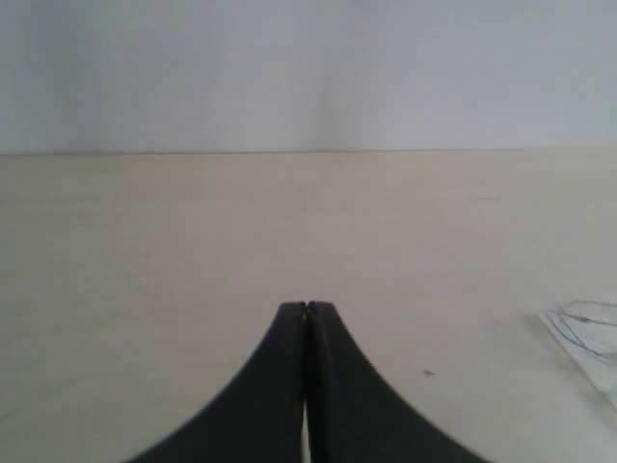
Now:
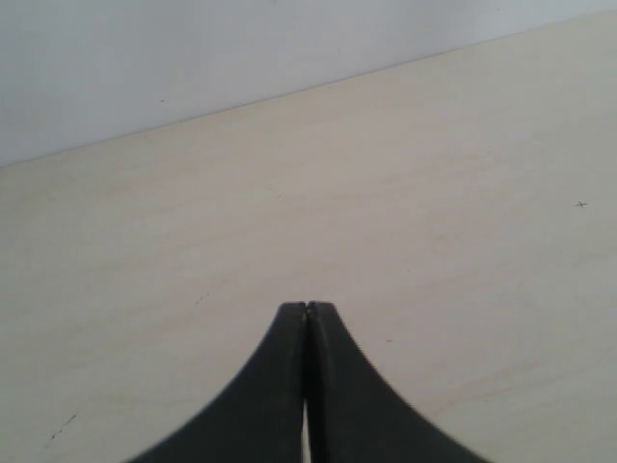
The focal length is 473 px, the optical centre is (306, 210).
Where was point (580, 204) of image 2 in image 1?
[423, 374]
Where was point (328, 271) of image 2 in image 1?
[161, 410]
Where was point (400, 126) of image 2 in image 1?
[283, 232]
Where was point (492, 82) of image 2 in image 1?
[378, 204]
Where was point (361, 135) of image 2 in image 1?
[242, 232]
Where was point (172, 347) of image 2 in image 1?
out of view
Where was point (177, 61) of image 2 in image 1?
[62, 96]
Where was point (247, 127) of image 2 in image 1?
[125, 187]
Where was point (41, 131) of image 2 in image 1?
out of view
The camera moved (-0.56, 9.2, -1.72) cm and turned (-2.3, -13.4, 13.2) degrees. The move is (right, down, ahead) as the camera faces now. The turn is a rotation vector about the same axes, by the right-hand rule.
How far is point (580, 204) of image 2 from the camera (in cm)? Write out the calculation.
In image 1: (423, 374)
Lens distortion: small
Without the rotation = (423, 374) rotated by (2.3, 13.4, -13.2) degrees = (584, 321)
Shift in y = 321 - 204 = 117 px
Pixels from centre = 321 - 210 = 111 px
Depth = (focal length * move down - pixels from centre * move ahead) / shift = (473 * 9.2 - 111 * (-1.72)) / 117 = (4351.6 - (-190.92)) / 117 = 4542.52 / 117 = 38.8 cm
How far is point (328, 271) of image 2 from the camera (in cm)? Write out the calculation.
In image 1: (161, 410)
Lens distortion: small
Without the rotation = (161, 410) rotated by (2.3, 13.4, -13.2) degrees = (321, 396)
Shift in y = 396 - 271 = 125 px
Pixels from centre = 396 - 210 = 186 px
Depth = (focal length * move down - pixels from centre * move ahead) / shift = (473 * 9.2 - 186 * (-1.72)) / 125 = (4351.6 - (-319.92)) / 125 = 4671.52 / 125 = 37.4 cm
